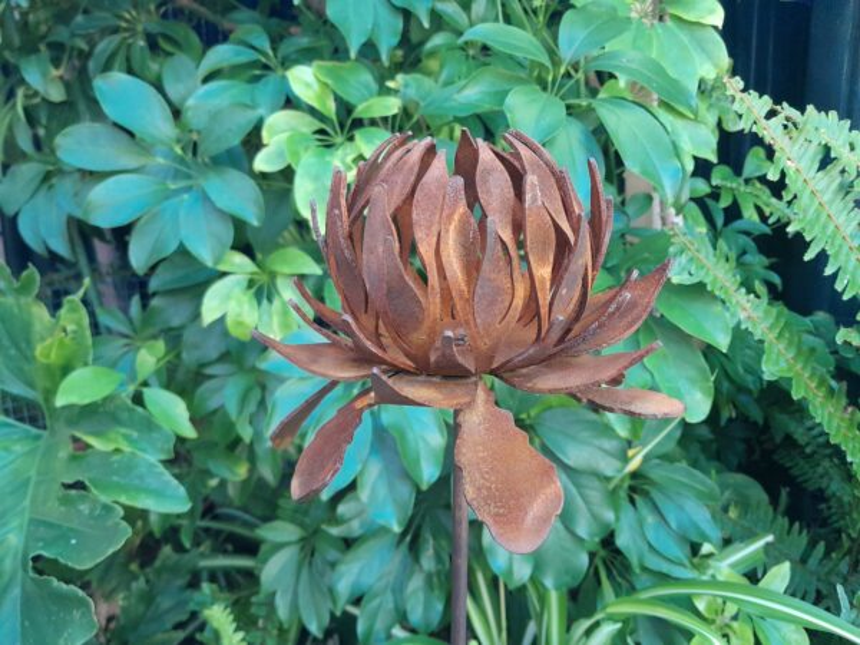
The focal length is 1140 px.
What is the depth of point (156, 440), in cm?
60.1
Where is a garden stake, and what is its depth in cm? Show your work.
Location: (470, 320)
Edges: (462, 135), (462, 642)
Size in pixels = 642 − 135 = 507 px
Real size ≈ 18.2 cm
Distance = focal length × real size / size in pixels = 1140 × 18.2 / 507 = 40.9 cm
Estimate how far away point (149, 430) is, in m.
0.604
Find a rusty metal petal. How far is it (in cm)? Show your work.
Location: (505, 476)
Edges: (479, 384), (536, 548)
Size in pixels = √((536 − 479)² + (548 − 384)²) = 174 px
Real size ≈ 5.9 cm
Distance = focal length × real size / size in pixels = 1140 × 5.9 / 174 = 38.7 cm
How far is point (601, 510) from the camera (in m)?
0.601
